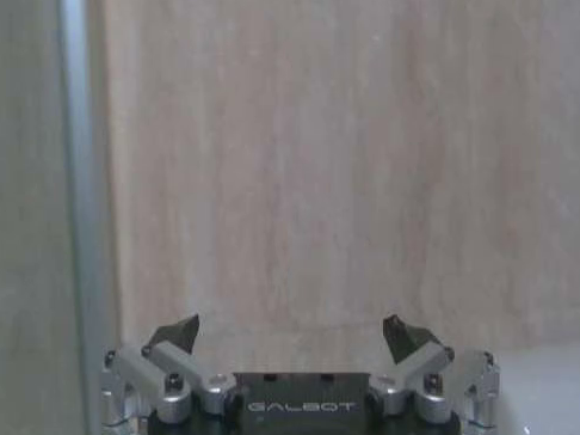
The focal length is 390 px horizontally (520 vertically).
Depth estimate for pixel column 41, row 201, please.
390 mm
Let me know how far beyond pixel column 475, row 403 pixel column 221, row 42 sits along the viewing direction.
283 mm
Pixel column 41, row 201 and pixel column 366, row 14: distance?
385 mm
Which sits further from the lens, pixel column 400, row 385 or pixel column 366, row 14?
Pixel column 366, row 14
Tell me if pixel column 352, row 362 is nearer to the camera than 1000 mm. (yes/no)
Yes
